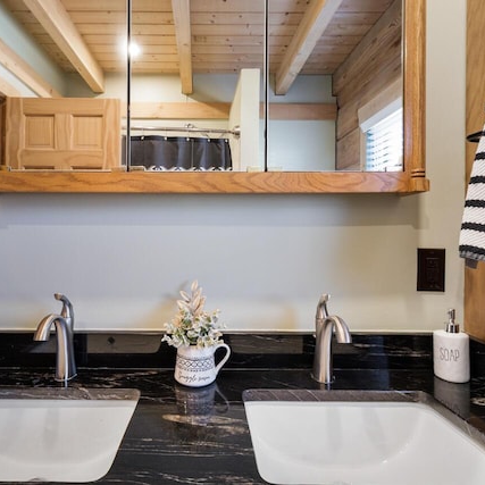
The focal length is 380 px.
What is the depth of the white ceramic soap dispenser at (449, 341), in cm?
94.4
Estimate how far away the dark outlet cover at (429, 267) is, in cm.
105.1
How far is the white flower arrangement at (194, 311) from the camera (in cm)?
90.9
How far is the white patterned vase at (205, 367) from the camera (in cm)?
91.5
